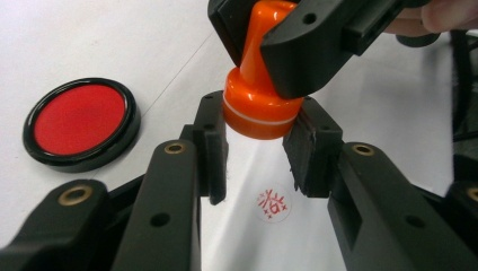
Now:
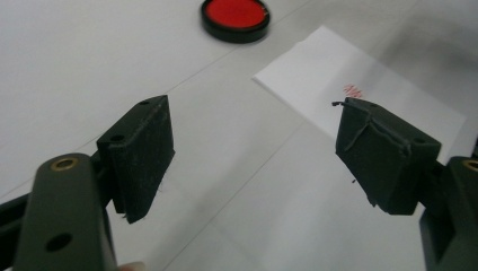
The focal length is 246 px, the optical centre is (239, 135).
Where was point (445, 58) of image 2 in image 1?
[383, 88]
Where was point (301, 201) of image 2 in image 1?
out of view
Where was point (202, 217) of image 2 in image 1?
out of view
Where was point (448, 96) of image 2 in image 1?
[399, 156]
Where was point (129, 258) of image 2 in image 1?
out of view
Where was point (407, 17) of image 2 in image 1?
hidden
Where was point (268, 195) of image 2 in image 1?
out of view
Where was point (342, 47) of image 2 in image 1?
hidden
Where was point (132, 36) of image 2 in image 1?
out of view
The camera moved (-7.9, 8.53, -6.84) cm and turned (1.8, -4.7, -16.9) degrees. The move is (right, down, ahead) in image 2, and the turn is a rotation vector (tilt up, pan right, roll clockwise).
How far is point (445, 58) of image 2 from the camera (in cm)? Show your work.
Same point in image 1: (383, 88)
Lens distortion: small
Corrected for the turn = (383, 88) rotated by (-1.8, 4.7, 16.9) degrees = (418, 143)
Disparity in y = 143 - 58 = 85 px
Pixels from centre = 143 - 135 = 8 px
Depth = (focal length × move down - pixels from centre × move ahead) / disparity = (246 × 8.53 - 8 × (-6.84)) / 85 = (2098.38 - (-54.72)) / 85 = 2153.1 / 85 = 25.3 cm
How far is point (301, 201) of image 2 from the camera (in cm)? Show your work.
Same point in image 1: out of view, so can't triangulate
Depth ≈ 15.2 cm
